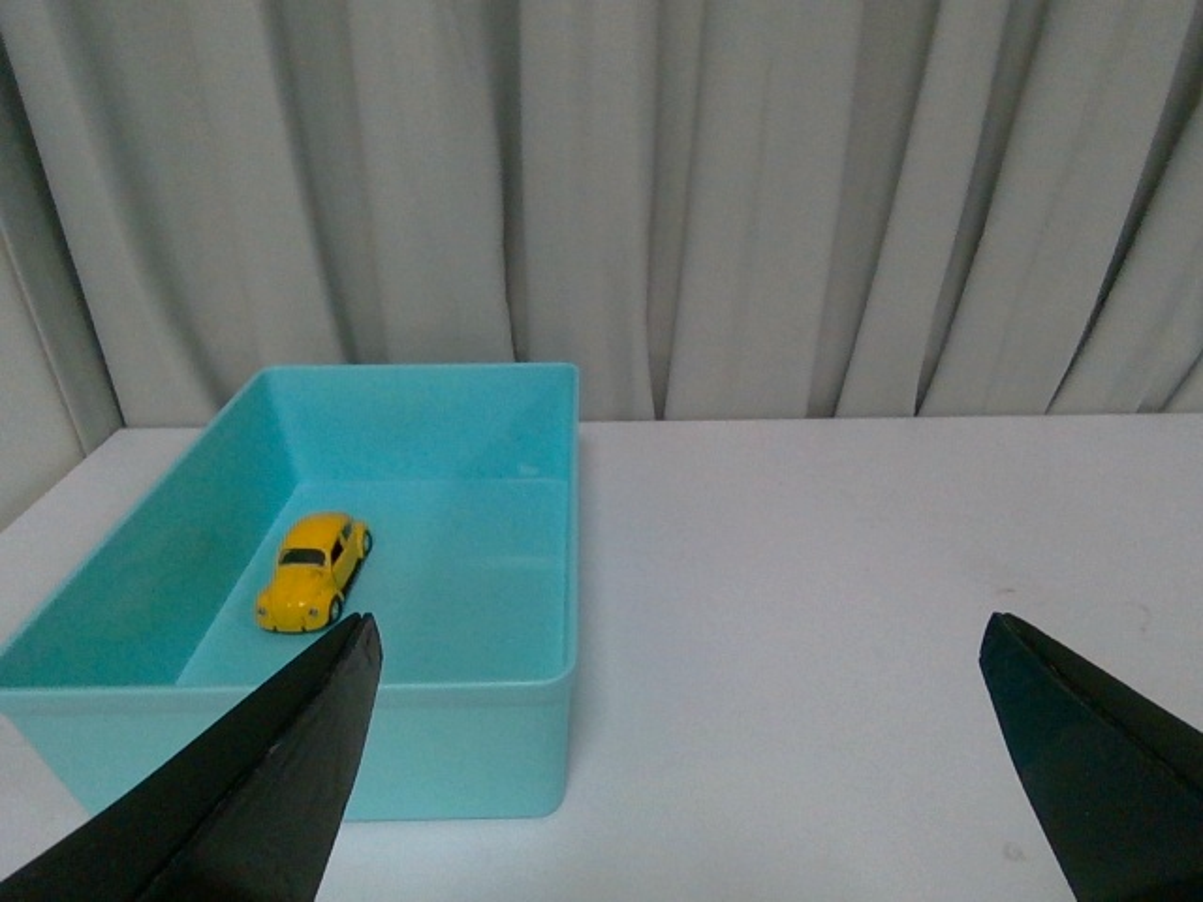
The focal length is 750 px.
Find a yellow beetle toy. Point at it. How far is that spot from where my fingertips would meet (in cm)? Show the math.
Where the fingertips would meet: at (666, 620), depth ≈ 10.2 cm
Yellow beetle toy: at (312, 570), depth ≈ 44.3 cm
Forward = object depth - fingertip depth = 44.3 - 10.2 = 34.1 cm
Right of the fingertips ≈ -17.9 cm
Down from the fingertips ≈ 4.3 cm
Straight-line distance = √(forward² + right² + down²) = √(34.1² + (-17.9)² + 4.3²) = 38.8 cm
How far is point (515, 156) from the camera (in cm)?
56.4
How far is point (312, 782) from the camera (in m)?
0.082
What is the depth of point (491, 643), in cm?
44.7
